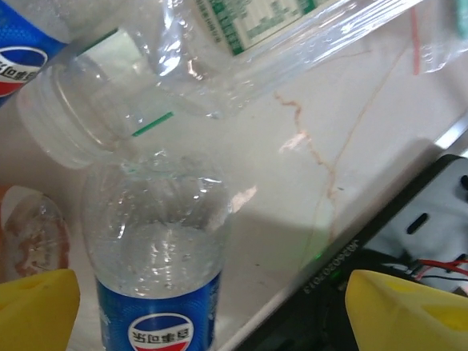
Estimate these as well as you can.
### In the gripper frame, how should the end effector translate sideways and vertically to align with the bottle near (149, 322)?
0.026 m left, then 0.035 m down.

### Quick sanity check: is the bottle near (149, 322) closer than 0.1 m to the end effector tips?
Yes.

